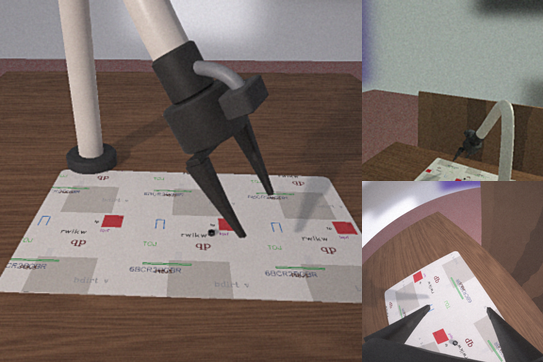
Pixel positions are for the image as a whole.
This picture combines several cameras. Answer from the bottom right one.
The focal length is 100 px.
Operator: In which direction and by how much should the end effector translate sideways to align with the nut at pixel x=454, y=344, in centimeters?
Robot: 1.2 centimeters left.
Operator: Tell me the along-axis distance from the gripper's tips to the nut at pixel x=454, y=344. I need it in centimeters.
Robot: Roughly 2.1 centimeters.
